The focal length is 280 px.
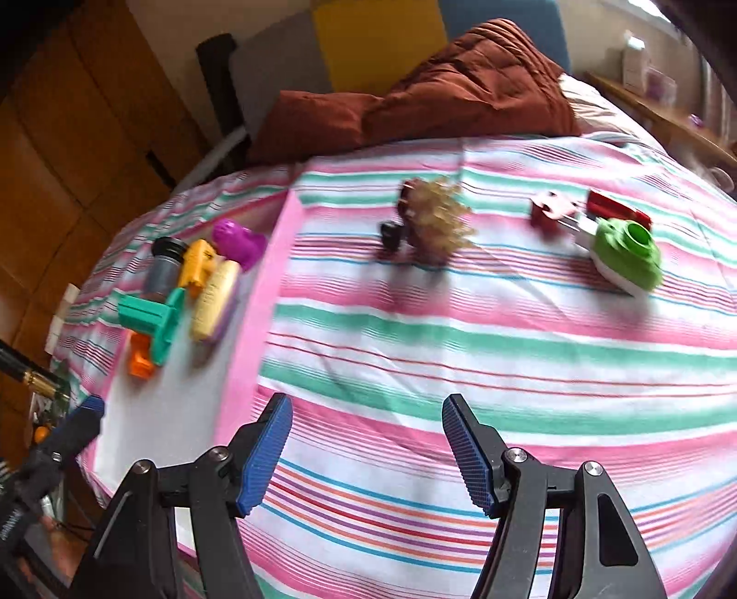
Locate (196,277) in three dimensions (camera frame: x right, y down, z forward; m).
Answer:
(-0.159, -0.042, 0.228)

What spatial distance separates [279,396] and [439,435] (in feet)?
0.273

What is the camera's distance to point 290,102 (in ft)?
0.935

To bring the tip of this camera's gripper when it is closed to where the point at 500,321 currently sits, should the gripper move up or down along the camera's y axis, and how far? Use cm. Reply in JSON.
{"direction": "up", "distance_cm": 3.7}

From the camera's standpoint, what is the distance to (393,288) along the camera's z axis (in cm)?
19.4

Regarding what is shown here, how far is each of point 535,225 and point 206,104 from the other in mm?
1552

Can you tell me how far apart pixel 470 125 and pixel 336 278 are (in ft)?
0.892

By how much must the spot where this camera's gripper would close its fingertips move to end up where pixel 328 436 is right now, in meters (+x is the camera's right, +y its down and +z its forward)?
(-0.022, 0.027, 0.020)

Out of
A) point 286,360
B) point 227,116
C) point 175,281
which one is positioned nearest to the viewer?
point 286,360

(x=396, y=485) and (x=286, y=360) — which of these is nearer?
(x=396, y=485)

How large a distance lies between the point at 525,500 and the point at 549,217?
209 millimetres

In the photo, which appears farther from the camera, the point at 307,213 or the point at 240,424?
the point at 307,213

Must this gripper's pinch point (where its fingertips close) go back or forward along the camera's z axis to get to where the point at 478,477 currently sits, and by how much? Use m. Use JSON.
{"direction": "back", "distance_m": 0.058}

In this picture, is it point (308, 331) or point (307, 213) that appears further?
point (307, 213)

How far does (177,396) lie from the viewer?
0.619 feet

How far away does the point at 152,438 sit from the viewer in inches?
6.85

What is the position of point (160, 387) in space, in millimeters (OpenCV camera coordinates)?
(-184, 58, 200)

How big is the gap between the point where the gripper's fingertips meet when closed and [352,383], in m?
0.036

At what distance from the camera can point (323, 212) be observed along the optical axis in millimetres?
262

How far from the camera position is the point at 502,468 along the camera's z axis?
6.7cm

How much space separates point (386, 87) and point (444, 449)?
2.987 ft

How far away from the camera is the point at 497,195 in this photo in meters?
0.223

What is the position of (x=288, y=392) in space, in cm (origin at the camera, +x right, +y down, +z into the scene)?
(-4.9, 4.4, 16.7)

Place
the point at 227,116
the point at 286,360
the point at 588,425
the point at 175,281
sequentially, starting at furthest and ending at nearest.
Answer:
the point at 227,116 > the point at 175,281 > the point at 286,360 > the point at 588,425

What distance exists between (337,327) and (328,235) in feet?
0.317

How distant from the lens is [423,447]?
0.135 m

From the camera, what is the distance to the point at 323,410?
159 mm
